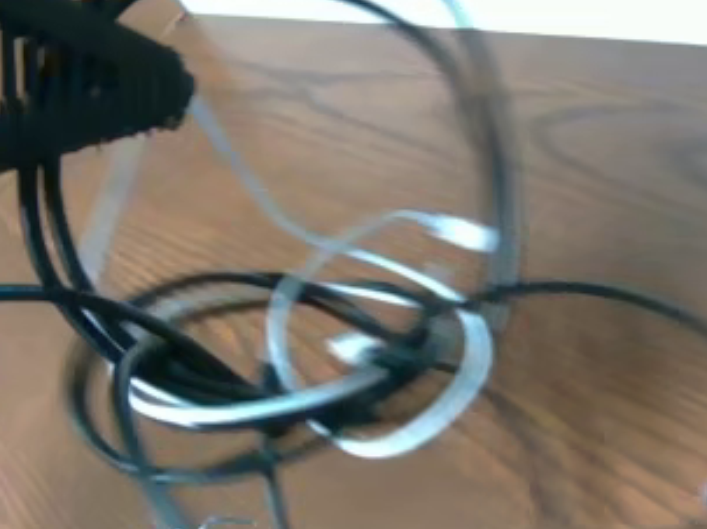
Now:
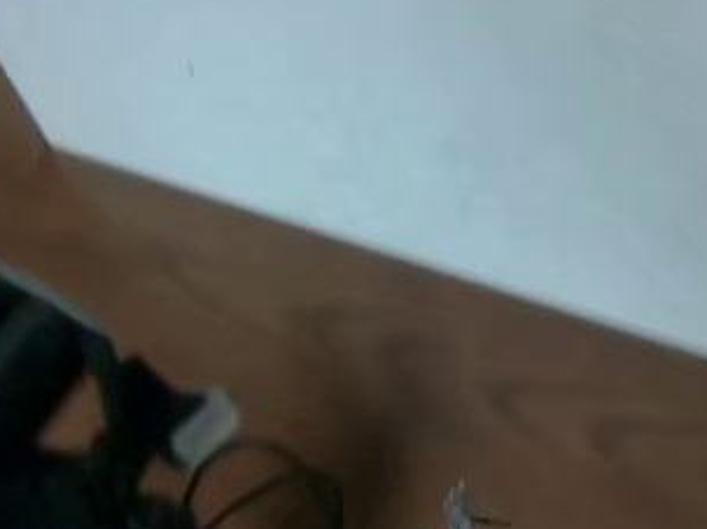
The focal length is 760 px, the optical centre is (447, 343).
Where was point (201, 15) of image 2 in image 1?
out of view
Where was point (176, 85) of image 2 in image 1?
out of view
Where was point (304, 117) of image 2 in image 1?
out of view
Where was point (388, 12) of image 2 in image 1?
out of view
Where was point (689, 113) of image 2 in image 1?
out of view
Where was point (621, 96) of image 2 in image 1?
out of view
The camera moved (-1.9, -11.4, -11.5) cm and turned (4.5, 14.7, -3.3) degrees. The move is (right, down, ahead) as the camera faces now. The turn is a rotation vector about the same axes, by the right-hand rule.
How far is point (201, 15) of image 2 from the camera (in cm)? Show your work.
Match in image 1: out of view, so can't triangulate
Estimated depth ≈ 64.4 cm
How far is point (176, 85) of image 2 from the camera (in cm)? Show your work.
Match in image 1: out of view, so can't triangulate
Estimated depth ≈ 73.7 cm
